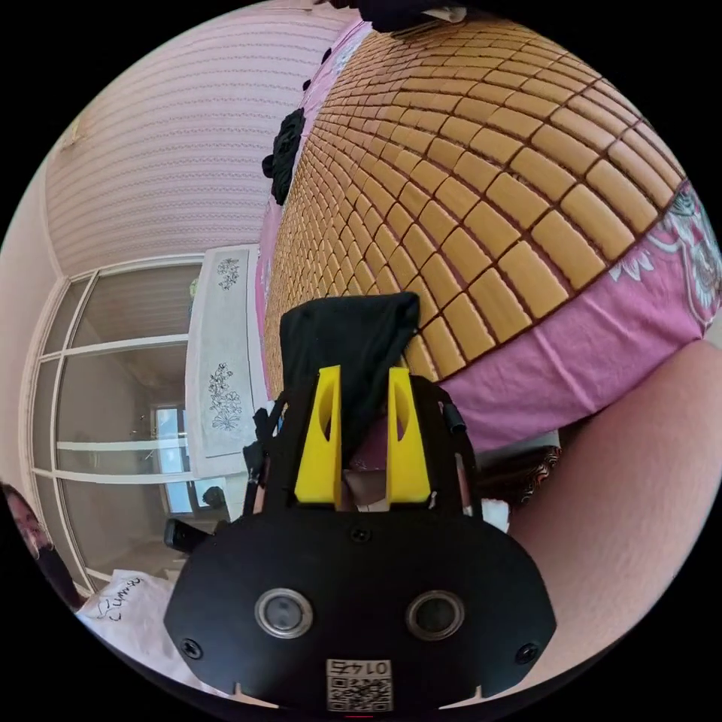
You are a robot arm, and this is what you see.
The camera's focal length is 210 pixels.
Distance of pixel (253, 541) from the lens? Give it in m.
0.040 metres.
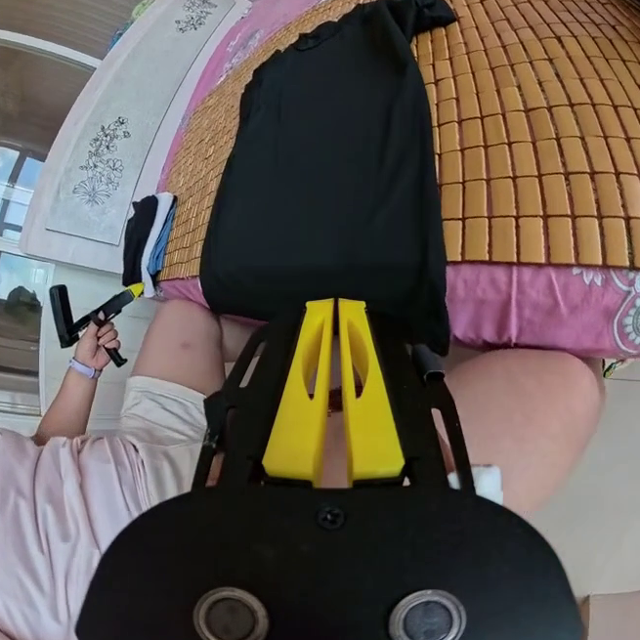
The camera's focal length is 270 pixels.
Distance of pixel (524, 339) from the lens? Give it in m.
0.197 metres.
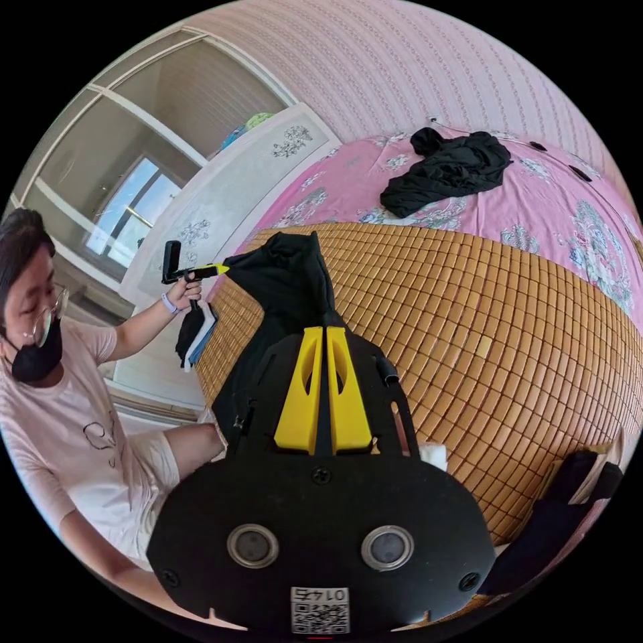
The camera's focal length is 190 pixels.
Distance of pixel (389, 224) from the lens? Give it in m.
0.479 metres.
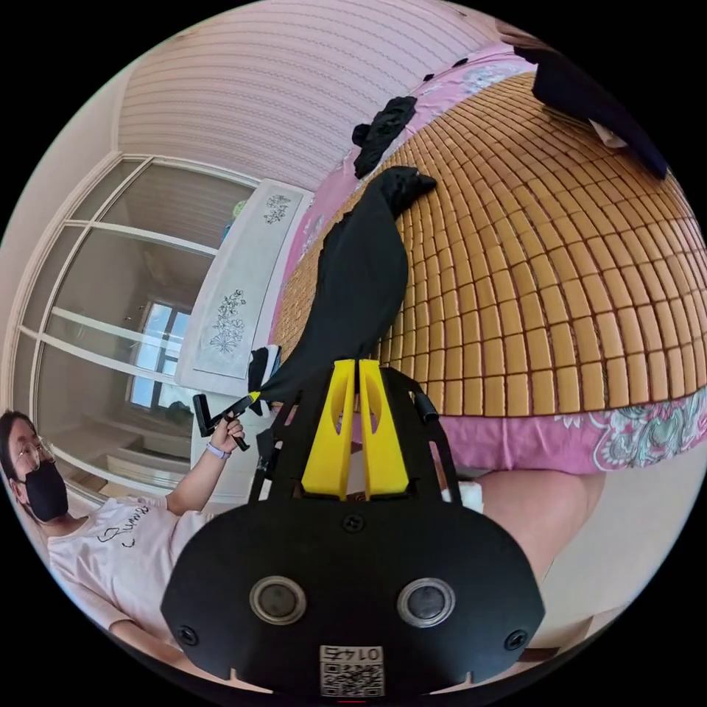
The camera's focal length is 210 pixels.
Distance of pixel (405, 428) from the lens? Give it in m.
0.076 metres.
